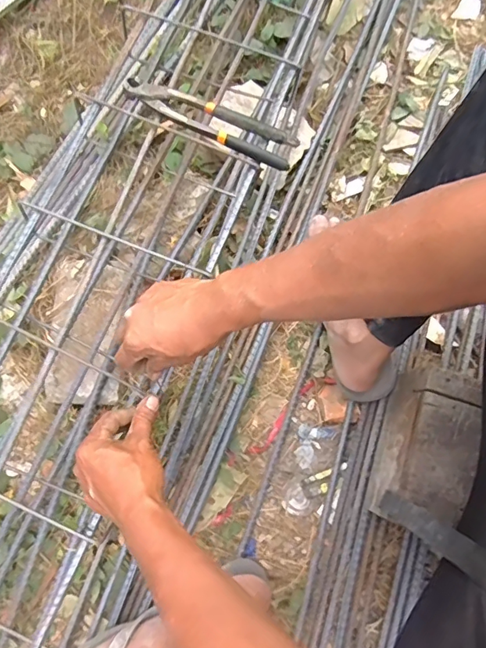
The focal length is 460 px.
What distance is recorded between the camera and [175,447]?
619mm

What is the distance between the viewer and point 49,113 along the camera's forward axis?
78.1 cm

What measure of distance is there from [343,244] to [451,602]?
0.275 m

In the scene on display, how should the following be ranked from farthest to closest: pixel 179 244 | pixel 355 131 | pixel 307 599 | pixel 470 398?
1. pixel 355 131
2. pixel 179 244
3. pixel 307 599
4. pixel 470 398

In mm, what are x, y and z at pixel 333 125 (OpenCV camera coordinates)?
(153, -333, 784)

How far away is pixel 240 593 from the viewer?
1.076ft

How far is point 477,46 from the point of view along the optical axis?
0.801m

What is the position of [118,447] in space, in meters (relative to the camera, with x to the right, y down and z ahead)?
(-0.121, 0.119, 0.445)

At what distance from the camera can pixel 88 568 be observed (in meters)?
0.607

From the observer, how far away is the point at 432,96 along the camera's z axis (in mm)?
788

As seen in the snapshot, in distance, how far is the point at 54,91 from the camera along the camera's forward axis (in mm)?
791

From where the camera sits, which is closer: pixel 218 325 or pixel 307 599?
pixel 218 325

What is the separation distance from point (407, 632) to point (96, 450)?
30.2cm

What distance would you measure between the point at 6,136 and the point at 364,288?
721mm

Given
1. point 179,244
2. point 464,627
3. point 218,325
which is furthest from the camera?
point 179,244

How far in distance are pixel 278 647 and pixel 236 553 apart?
1.182 feet

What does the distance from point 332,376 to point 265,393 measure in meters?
0.105

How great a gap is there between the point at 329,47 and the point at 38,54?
20.14 inches

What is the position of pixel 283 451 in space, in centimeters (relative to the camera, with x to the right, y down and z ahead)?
(5.8, 18.2, 65.9)

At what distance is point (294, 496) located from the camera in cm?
64.2

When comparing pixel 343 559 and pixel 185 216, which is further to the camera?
pixel 185 216

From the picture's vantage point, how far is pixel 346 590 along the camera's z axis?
60.7cm

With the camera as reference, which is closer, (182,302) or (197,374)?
(182,302)
